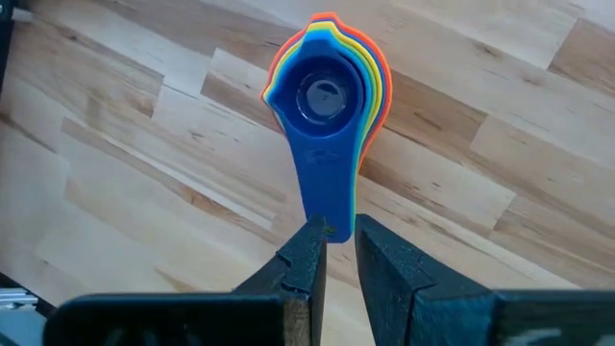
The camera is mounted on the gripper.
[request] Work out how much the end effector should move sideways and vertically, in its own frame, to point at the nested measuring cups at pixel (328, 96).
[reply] Left: 0.1cm; up: 3.1cm.
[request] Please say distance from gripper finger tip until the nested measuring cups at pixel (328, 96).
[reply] Approximately 11.8cm.
